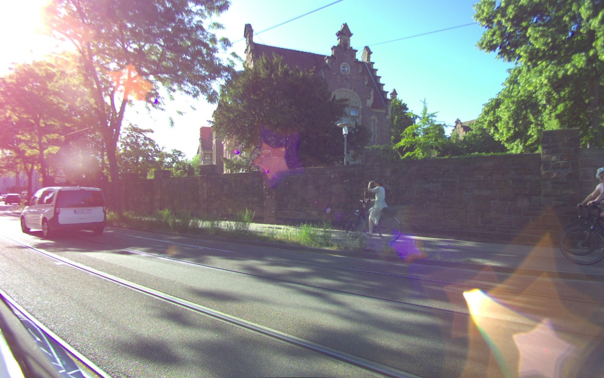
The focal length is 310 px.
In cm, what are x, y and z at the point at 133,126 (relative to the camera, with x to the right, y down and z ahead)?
(-2369, -860, 4538)

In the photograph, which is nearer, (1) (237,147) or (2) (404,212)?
(2) (404,212)

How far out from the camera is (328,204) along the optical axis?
11.6 meters

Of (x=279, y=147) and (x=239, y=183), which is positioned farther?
(x=279, y=147)

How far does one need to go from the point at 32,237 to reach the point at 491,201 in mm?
15143

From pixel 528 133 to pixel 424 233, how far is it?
29.3ft

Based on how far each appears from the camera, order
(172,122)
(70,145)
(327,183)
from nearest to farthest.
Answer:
(327,183)
(172,122)
(70,145)

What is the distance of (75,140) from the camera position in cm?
3599

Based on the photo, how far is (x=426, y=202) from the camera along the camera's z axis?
9479 millimetres

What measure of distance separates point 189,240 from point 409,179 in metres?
7.39

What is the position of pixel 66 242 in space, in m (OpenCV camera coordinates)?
(-7.68, 1.74, 10.43)

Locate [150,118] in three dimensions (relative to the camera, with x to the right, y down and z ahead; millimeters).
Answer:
(-9462, -4309, 20181)

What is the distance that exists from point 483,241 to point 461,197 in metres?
1.28

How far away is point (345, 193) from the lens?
36.7 feet

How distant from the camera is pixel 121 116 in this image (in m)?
14.7

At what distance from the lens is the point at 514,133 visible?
47.3 ft

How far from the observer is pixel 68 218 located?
1010cm

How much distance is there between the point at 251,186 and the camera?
14266mm

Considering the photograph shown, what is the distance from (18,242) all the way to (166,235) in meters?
4.52

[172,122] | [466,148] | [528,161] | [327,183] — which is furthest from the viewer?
[466,148]

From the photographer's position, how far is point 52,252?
27.7 ft

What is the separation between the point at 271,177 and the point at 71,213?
709cm

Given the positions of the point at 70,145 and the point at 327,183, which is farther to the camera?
the point at 70,145
